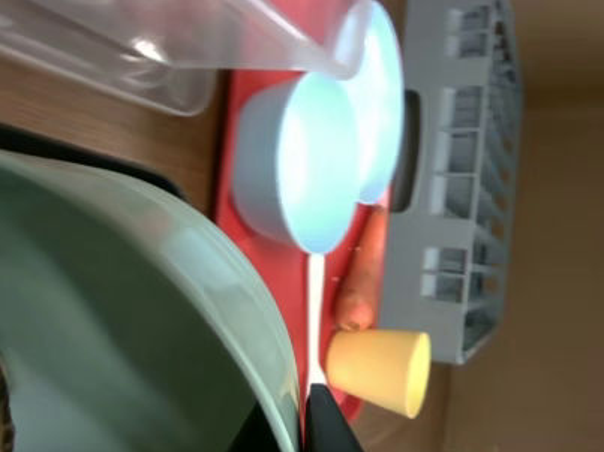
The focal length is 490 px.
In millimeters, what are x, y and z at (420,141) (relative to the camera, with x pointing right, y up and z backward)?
(138, 98, -568)

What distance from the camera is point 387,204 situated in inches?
21.10

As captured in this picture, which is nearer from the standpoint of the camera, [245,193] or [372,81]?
[245,193]

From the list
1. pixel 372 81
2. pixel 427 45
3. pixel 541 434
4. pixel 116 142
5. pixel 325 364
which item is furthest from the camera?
pixel 541 434

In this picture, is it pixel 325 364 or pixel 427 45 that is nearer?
pixel 325 364

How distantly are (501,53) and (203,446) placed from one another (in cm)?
73.1

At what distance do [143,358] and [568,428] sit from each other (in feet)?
3.515

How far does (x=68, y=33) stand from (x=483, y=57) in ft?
1.561

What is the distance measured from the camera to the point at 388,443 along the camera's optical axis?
676 mm

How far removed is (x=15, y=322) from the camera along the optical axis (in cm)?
12.5

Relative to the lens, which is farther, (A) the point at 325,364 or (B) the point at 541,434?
(B) the point at 541,434

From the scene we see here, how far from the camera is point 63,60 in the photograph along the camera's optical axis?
0.197 m

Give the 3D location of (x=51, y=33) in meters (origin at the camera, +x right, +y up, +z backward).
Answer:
(-0.097, 0.075, -0.188)

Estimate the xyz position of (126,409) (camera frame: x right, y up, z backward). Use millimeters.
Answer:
(-45, -47, -123)

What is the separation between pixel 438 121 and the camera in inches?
22.13

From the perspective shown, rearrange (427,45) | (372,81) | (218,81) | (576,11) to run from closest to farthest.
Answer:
1. (218,81)
2. (372,81)
3. (427,45)
4. (576,11)

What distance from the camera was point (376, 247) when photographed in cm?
48.6

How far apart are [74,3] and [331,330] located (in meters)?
0.353

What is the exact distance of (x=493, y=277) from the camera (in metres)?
0.854

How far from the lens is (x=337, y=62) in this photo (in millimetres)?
197

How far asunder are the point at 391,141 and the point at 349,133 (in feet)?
0.583

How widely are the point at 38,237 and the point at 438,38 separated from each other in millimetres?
546

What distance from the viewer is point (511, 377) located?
100.3 cm
